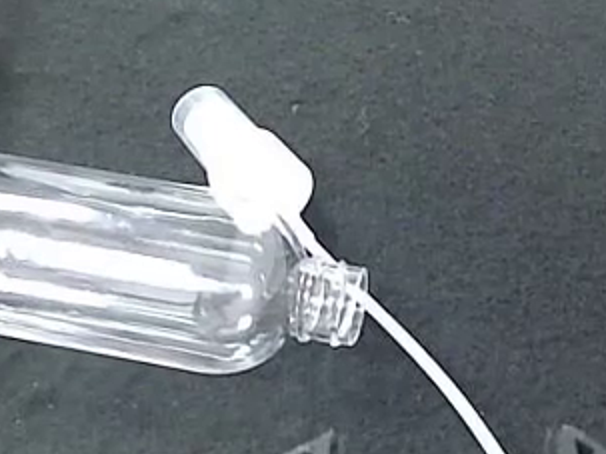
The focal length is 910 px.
Who's closer to the camera, point (127,309) or point (439,65)?

Point (127,309).

What's the distance from my viewpoint to the uncapped bottle near (67,265)? Measure in millimetres.

209mm.

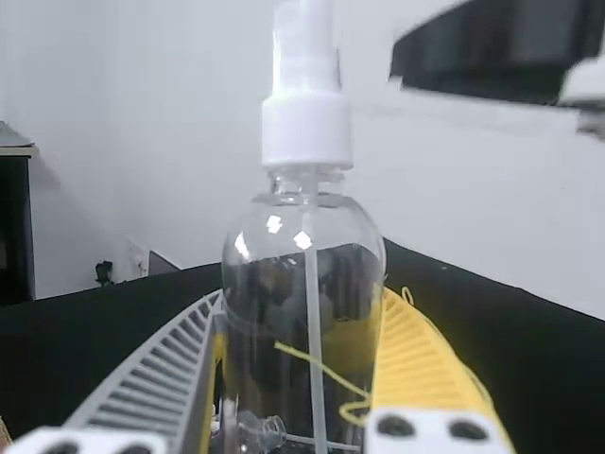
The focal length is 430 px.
Who's closer to the camera, point (189,165) or point (516,375)?

Point (516,375).

What's the distance from my viewpoint to point (16,220)? Measure in millimetres.

1466mm.

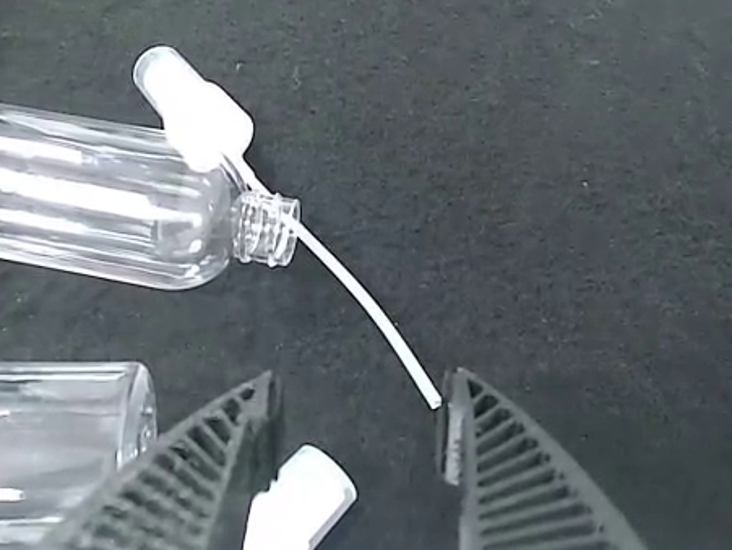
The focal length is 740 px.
Who's closer to the camera, point (260,287) or the loose sprayer near (288,531)?

The loose sprayer near (288,531).

What's the distance from my viewpoint to the thin tube near (362,304)? Measure in millimetres.

201mm.

